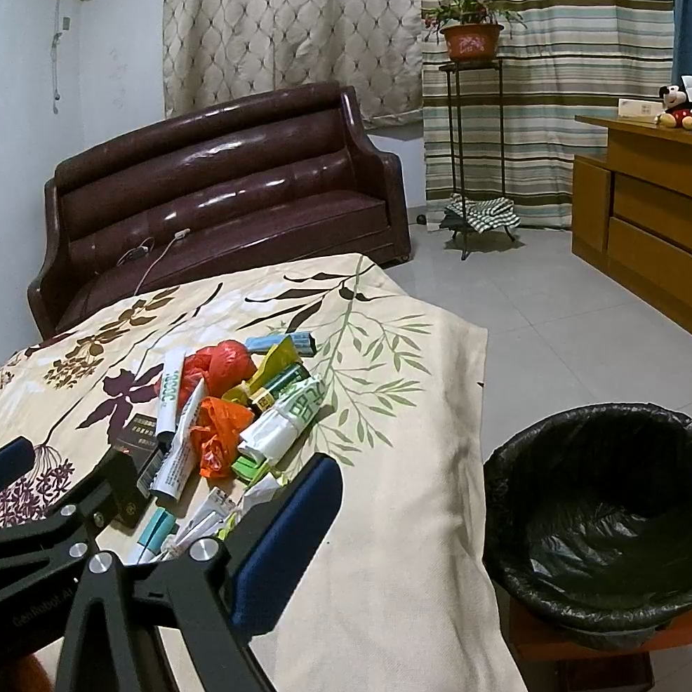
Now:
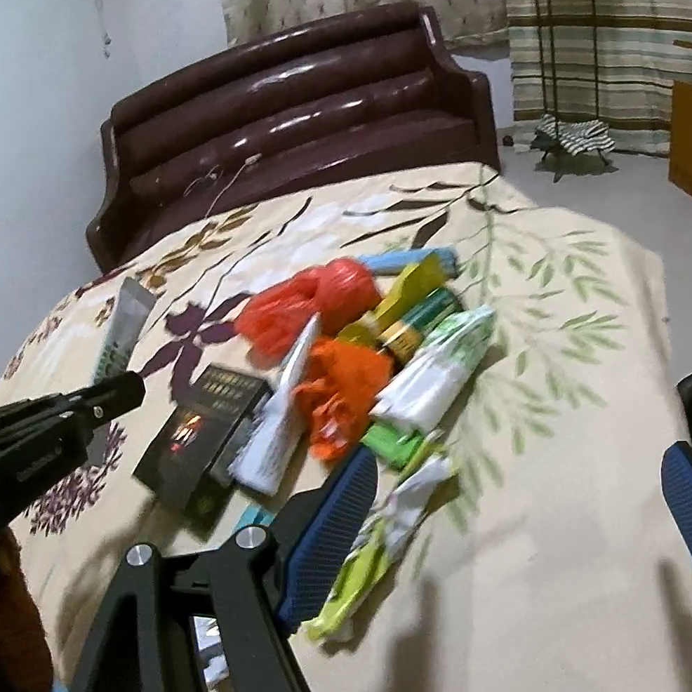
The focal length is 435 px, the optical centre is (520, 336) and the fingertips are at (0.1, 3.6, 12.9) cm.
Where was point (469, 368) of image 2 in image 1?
[304, 419]
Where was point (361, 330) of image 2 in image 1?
[239, 393]
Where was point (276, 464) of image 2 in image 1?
[177, 478]
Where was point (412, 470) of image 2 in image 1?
[255, 482]
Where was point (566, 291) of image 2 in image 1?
[387, 364]
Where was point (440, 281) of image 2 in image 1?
[294, 358]
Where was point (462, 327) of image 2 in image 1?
[298, 391]
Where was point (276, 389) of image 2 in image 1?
[177, 430]
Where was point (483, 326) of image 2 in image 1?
[314, 390]
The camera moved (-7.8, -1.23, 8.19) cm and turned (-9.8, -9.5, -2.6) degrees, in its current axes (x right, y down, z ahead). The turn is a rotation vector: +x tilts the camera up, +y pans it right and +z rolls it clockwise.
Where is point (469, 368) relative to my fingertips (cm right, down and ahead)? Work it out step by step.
In image 1: (304, 419)
Lens distortion: too large to triangulate
Depth by eye ≈ 21.2 cm
Right of the camera = (x - centre x) · depth / focal length = (469 - 520) · 21.2 / 435 = -2.5 cm
Down from the camera = (y - centre y) · depth / focal length = (368 - 336) · 21.2 / 435 = 1.6 cm
From the fingertips = (right, down, depth) - fingertips = (-2.5, 1.6, 21.2) - (0.1, 3.6, 12.9) = (-2.6, -2.0, 8.3) cm
Between the fingers? no
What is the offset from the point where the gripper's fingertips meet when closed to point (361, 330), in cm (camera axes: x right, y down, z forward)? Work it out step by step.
In image 1: (239, 393)
Lens distortion: too large to triangulate
Depth by eye ≈ 22.9 cm
Right of the camera ≈ -8.8 cm
Down from the camera ≈ -0.3 cm
From the fingertips = (right, down, depth) - fingertips = (-8.8, -0.3, 22.9) - (0.1, 3.6, 12.9) = (-8.9, -3.9, 10.0) cm
Between the fingers? no
